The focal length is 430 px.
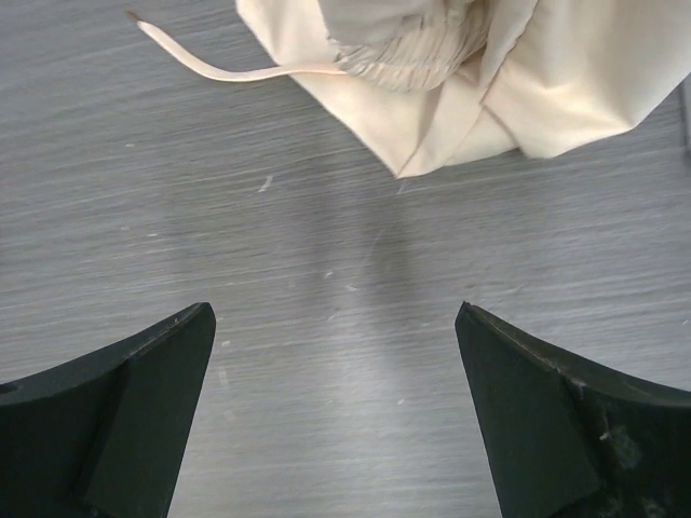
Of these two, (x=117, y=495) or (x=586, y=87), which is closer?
(x=117, y=495)

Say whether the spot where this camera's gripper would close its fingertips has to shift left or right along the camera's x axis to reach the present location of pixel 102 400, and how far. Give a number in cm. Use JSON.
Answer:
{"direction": "left", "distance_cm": 4.4}

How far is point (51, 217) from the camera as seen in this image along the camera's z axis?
11.97 inches

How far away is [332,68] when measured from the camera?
26.3 centimetres

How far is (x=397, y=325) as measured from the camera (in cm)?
27.6

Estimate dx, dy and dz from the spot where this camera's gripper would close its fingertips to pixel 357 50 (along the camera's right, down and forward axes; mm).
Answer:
(10, -112, 36)

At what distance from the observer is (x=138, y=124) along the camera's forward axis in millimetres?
290

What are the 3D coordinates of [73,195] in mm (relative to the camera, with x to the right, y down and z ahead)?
(-190, -49, 300)

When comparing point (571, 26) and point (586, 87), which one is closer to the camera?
point (571, 26)

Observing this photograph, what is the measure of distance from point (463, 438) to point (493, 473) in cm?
17.1

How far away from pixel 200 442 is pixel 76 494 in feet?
0.81

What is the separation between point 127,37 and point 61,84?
6.0 cm

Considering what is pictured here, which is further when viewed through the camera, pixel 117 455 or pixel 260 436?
pixel 260 436

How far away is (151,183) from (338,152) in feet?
0.43

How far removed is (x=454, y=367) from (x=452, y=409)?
2.8 centimetres

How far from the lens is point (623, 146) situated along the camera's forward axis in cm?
25.0

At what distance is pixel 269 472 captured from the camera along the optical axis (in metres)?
0.29

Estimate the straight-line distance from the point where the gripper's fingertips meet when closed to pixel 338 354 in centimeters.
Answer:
14.0

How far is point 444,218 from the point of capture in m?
0.27

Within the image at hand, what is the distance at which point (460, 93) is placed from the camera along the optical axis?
22.7 cm

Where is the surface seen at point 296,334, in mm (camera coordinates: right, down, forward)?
(-29, 47, 285)

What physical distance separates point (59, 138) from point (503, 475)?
1.115ft

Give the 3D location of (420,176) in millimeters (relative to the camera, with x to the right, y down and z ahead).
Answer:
(51, -55, 267)

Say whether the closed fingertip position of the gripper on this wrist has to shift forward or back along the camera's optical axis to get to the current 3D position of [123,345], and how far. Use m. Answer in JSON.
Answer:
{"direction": "back", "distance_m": 0.046}

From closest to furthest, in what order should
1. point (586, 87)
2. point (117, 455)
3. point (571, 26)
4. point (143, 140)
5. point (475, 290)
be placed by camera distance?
point (117, 455)
point (571, 26)
point (586, 87)
point (475, 290)
point (143, 140)

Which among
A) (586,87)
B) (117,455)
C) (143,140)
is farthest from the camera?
(143,140)

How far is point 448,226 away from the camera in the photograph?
0.877 feet
